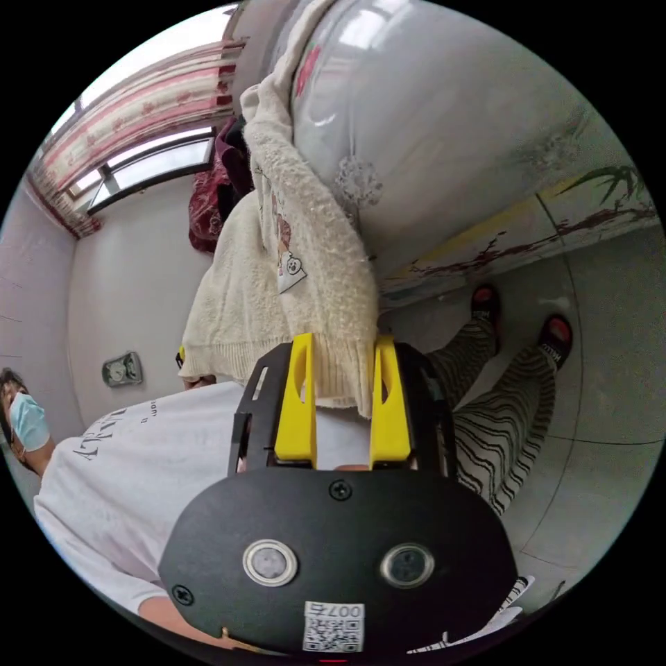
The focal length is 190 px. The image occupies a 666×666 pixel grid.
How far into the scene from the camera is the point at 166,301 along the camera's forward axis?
4.367 feet

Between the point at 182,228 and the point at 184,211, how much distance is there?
0.21 meters

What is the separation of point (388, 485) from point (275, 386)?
0.198 ft

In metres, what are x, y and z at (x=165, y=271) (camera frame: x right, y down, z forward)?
(-1.550, -0.629, 1.322)

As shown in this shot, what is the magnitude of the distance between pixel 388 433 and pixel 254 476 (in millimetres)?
47

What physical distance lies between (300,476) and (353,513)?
18mm

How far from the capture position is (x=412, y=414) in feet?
0.23

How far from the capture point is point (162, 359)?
1.31m

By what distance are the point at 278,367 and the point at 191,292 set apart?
6.086 ft

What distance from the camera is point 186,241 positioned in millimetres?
1379

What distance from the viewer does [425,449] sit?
5.8cm

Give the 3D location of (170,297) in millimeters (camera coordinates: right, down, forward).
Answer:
(-1458, -375, 1346)

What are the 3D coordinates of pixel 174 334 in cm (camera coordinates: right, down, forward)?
(-138.7, -5.4, 135.6)

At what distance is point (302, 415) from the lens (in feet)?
0.24

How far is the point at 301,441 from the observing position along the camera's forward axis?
0.06m

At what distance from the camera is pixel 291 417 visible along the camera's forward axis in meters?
0.07

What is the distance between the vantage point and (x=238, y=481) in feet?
0.15

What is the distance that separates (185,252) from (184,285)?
322 mm
